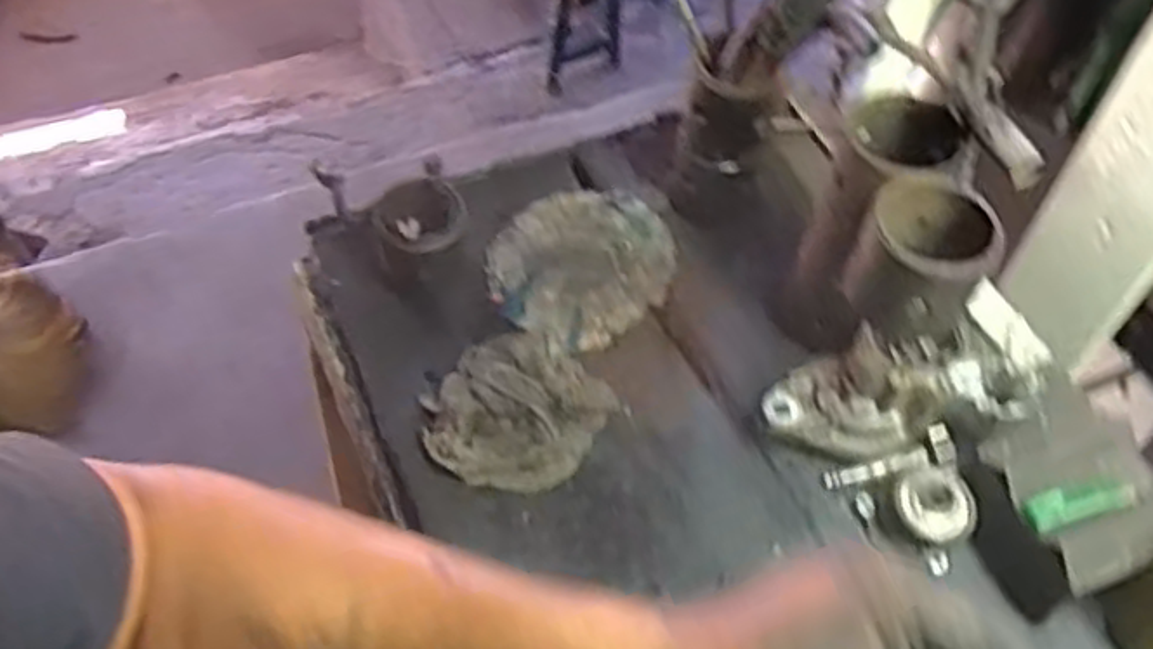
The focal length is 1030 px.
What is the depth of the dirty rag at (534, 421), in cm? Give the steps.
Endpoints: (446, 374), (576, 471)
Real size ≈ 13.9 cm
Apparent size = sqrt((576 - 446)^2 + (471 - 374)^2) = 162 px
Depth = focal length * real size / apparent size = 1030 * 13.9 / 162 = 88.4 cm
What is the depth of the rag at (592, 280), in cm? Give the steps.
Endpoints: (485, 267), (677, 267)
Real size ≈ 18.4 cm
Apparent size = 677 - 485 = 192 px
Depth = focal length * real size / apparent size = 1030 * 18.4 / 192 = 98.7 cm
